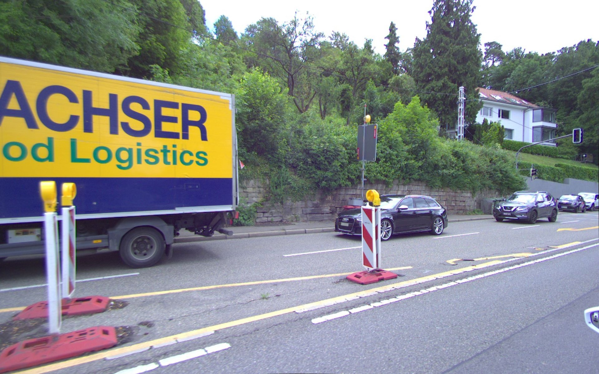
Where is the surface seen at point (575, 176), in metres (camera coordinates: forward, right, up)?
(35.02, 31.20, 1.35)

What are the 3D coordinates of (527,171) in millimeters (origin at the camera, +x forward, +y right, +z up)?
(25684, 18868, 1440)

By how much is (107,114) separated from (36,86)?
1013mm

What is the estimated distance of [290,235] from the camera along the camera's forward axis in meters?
10.2

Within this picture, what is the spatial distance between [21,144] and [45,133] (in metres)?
0.35

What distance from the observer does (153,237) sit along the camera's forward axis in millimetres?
6074

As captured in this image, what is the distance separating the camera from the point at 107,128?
17.9 ft

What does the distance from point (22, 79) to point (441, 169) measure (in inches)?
719

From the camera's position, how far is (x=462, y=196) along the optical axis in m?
20.6

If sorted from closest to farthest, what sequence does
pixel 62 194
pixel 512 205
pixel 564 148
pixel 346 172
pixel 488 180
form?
pixel 62 194, pixel 346 172, pixel 512 205, pixel 488 180, pixel 564 148

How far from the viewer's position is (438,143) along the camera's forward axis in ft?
63.9

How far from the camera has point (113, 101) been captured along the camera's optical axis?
549 cm

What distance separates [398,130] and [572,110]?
62.0 metres

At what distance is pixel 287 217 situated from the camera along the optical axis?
1301cm

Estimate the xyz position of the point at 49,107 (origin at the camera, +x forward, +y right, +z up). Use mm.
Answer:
(5005, -4119, 1272)

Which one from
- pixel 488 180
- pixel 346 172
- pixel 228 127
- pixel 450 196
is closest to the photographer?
pixel 228 127

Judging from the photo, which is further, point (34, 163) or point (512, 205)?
point (512, 205)

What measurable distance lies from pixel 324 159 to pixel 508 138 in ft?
140

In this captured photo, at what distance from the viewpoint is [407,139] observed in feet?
59.0

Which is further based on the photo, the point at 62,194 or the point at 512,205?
the point at 512,205

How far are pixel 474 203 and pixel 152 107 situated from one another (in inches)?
869

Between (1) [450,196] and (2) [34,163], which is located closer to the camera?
(2) [34,163]

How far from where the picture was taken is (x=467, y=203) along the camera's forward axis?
21.1 meters
